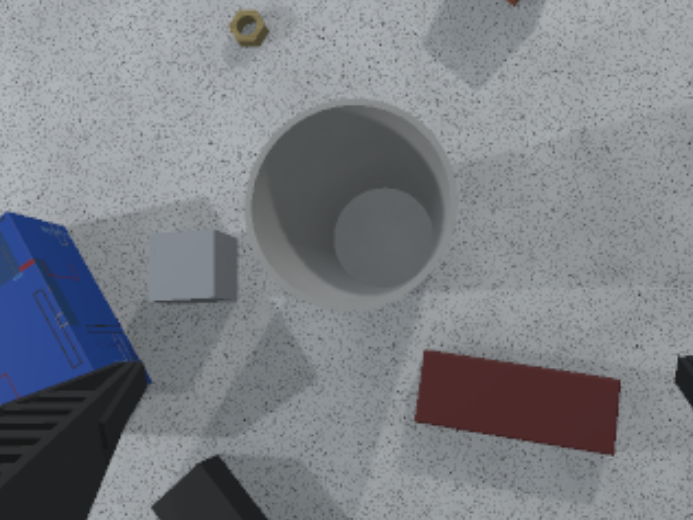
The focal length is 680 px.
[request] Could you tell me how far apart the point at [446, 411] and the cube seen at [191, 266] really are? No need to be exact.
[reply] 15 cm
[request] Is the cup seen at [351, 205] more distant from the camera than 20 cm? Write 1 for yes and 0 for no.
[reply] 1
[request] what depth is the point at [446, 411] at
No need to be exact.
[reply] 34 cm
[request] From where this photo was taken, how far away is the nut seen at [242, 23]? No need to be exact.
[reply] 40 cm
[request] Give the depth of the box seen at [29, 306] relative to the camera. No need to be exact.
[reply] 36 cm
